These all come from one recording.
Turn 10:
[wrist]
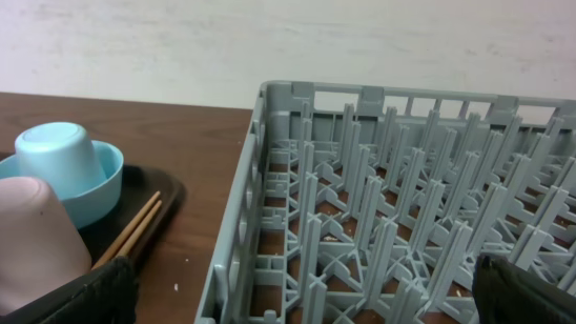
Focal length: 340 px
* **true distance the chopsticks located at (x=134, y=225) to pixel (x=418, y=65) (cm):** 46.3
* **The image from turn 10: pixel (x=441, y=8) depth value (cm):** 49.1
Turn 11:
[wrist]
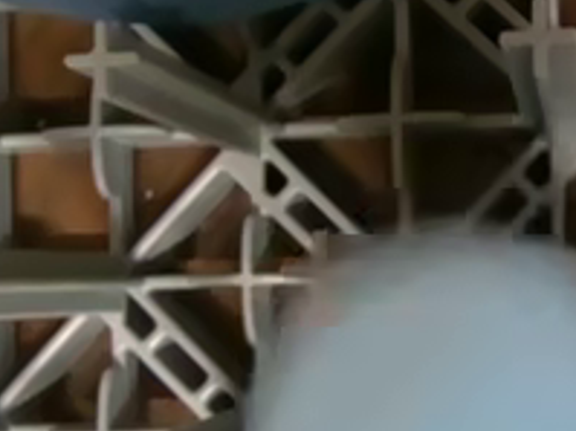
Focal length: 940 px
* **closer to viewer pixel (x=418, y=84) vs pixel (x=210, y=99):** pixel (x=210, y=99)
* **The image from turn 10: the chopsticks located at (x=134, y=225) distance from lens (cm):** 32.9
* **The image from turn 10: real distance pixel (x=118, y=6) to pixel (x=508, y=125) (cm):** 57.4
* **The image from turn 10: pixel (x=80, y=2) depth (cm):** 52.3
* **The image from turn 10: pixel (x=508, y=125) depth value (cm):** 41.4
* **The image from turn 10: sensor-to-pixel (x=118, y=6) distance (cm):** 52.1
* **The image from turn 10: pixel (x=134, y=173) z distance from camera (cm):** 40.7
